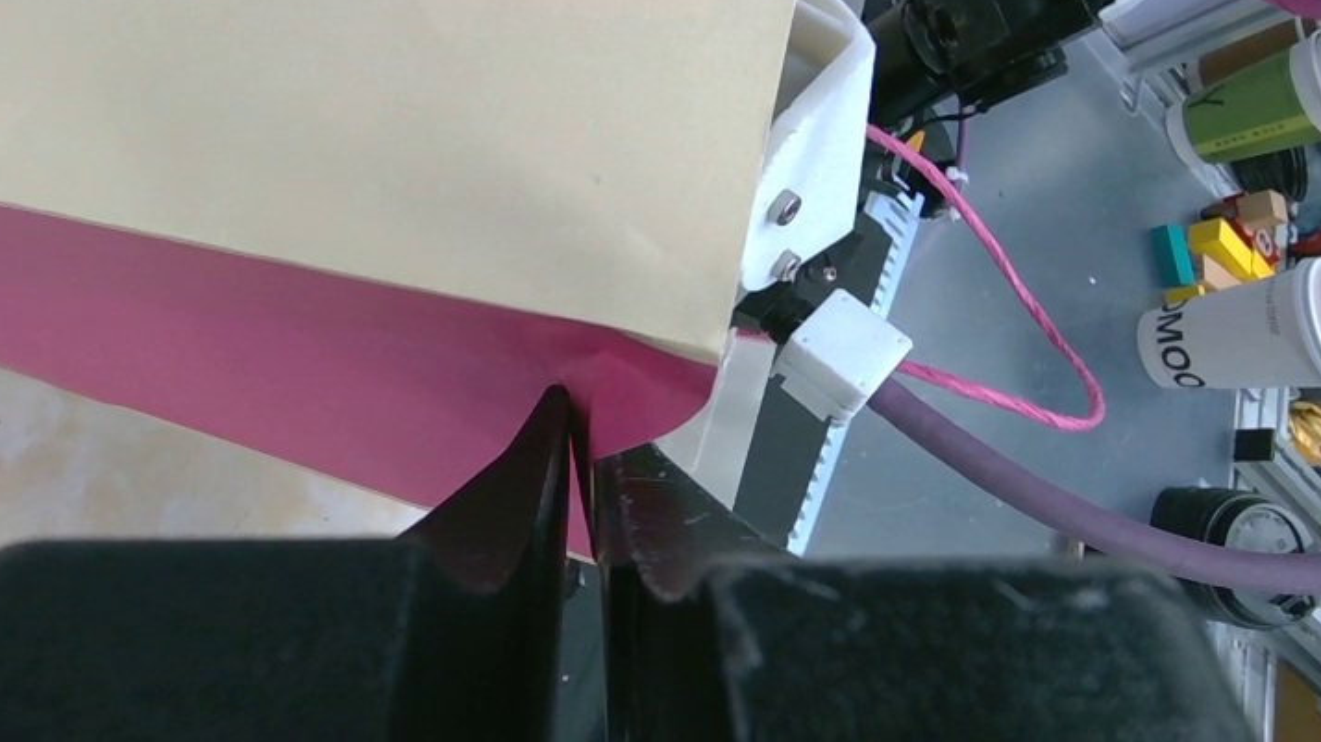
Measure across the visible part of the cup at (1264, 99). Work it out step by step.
Actual size: about 7.4 cm
Edges: (1257, 64), (1276, 151)
Size in pixels = sqrt((1276 - 1257)^2 + (151 - 64)^2) = 89 px
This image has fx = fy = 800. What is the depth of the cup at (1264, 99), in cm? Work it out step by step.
Depth = focal length * actual size / size in pixels = 800 * 7.4 / 89 = 66.5 cm
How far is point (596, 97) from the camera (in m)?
0.108
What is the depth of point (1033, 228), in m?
0.573
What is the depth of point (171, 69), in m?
0.125
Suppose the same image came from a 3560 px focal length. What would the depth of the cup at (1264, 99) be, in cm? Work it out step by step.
Depth = focal length * actual size / size in pixels = 3560 * 7.4 / 89 = 296.0 cm
